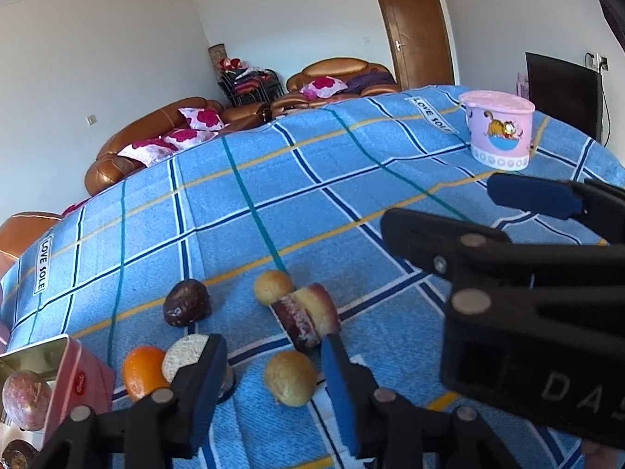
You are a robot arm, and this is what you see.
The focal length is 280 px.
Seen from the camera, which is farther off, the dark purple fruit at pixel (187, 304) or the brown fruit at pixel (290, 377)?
The dark purple fruit
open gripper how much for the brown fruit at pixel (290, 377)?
2.6 cm
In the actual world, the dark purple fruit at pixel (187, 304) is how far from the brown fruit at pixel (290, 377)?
9.5 cm
